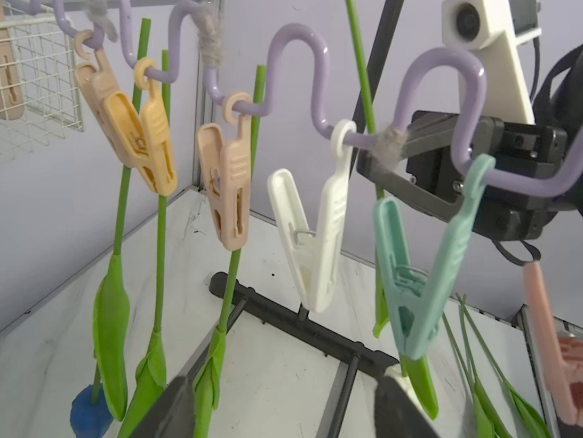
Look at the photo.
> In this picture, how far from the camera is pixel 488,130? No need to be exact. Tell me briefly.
Approximately 9 inches.
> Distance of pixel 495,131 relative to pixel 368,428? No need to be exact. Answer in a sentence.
I'd say 16 inches.
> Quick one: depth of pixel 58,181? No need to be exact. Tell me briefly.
About 20 inches.
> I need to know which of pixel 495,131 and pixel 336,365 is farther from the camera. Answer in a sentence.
It would be pixel 336,365.
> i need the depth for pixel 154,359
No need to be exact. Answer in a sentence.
I'd say 10 inches.
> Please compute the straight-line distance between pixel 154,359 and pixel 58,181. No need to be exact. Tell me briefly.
Around 14 inches.
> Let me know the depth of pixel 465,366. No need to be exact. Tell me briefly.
Around 23 inches.
